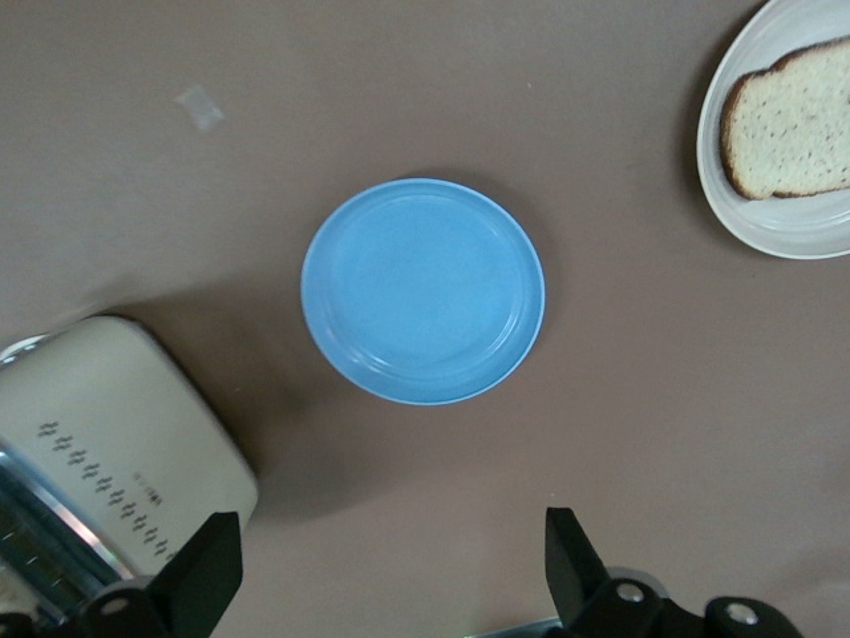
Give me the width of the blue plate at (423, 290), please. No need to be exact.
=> 20 centimetres
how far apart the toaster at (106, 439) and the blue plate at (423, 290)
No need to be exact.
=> 27 centimetres
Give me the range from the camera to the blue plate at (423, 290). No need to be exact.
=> 44 centimetres
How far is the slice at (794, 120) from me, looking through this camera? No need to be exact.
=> 36 centimetres
